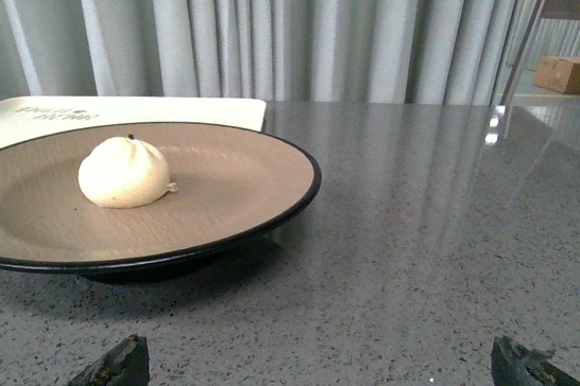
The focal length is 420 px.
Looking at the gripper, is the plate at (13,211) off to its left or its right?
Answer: Confirmed: left.
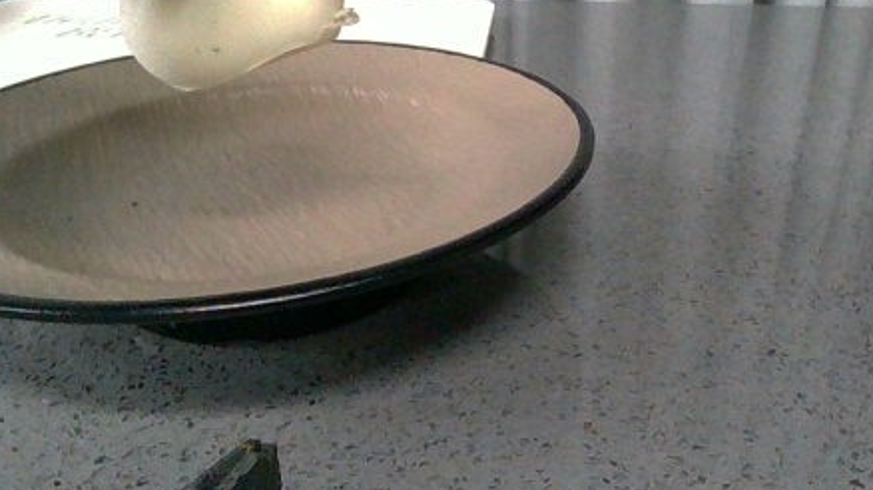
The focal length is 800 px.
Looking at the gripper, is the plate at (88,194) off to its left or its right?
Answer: Confirmed: left.
